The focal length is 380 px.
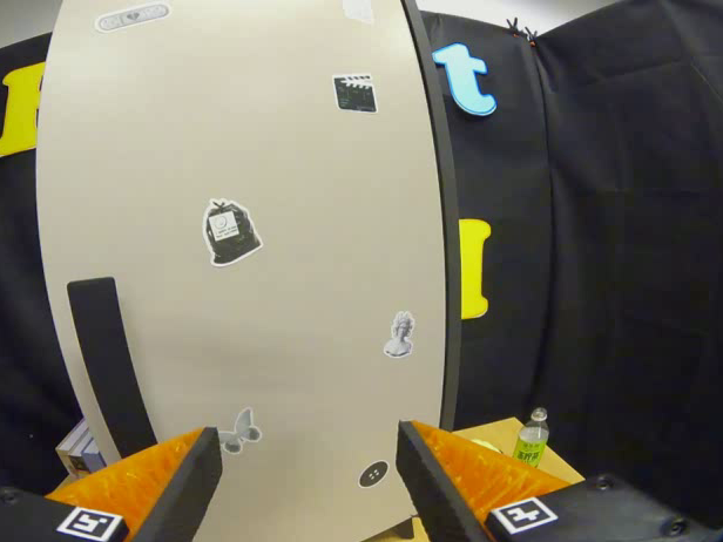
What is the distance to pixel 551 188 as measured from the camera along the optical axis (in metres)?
1.05

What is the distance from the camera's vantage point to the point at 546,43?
961 mm

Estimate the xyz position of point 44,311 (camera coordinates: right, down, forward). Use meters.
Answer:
(-0.700, 0.108, 0.641)

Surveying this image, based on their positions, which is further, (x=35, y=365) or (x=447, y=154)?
(x=35, y=365)

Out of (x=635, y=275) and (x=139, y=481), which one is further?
(x=635, y=275)

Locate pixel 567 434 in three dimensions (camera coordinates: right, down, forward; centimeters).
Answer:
(66.7, 57.6, 97.9)

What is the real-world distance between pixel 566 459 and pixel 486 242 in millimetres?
833

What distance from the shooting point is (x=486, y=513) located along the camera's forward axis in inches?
3.16

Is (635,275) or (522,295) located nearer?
(635,275)

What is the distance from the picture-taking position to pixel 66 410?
2.160ft

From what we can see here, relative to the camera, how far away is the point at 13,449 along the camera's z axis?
22.77 inches

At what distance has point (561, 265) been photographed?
41.40 inches

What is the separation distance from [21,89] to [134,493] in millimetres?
1085

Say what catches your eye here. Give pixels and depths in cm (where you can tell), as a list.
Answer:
- shoe cabinet [244,264]
- green-labelled bottle [532,438]: 60.5 cm

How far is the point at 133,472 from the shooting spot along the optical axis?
9.3cm

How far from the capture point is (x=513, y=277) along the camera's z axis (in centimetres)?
103.7

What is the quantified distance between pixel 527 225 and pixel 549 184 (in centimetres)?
17.8

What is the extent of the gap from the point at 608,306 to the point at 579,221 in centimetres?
29.1
